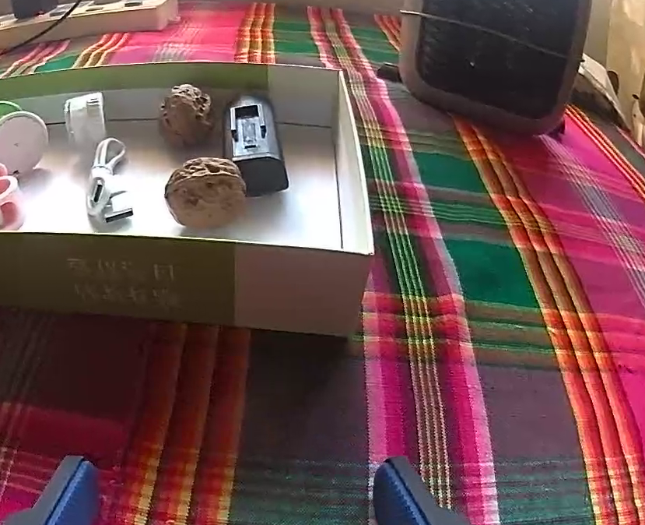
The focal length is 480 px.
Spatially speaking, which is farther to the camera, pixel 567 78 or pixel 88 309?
pixel 567 78

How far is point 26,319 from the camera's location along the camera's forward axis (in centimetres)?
14.1

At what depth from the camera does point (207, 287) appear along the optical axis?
135mm

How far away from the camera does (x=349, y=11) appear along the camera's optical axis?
517 mm

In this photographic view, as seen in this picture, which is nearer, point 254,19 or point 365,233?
point 365,233

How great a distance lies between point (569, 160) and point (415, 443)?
0.248 m

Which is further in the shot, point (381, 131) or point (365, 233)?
point (381, 131)

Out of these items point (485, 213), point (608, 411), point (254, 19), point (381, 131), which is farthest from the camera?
point (254, 19)

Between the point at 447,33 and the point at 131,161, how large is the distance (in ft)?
0.661

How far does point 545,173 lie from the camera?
26.6 cm

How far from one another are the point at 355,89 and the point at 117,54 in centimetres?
19.0

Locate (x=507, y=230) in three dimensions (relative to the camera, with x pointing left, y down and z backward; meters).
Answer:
(-0.086, -0.017, -0.212)

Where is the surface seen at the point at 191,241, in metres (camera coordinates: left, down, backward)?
(0.034, -0.006, -0.124)

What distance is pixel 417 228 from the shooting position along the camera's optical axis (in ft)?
0.664

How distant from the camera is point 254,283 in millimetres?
134

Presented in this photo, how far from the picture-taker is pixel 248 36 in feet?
1.291

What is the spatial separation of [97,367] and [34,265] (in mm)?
38

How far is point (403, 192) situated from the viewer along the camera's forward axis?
0.727 ft

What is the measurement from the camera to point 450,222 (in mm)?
210

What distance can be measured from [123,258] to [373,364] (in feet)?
0.268

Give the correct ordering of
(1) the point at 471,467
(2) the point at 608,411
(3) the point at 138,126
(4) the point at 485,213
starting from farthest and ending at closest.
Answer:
1. (3) the point at 138,126
2. (4) the point at 485,213
3. (2) the point at 608,411
4. (1) the point at 471,467

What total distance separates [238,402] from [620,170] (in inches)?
12.82

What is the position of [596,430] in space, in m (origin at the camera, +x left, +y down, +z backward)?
(-0.098, 0.052, -0.140)
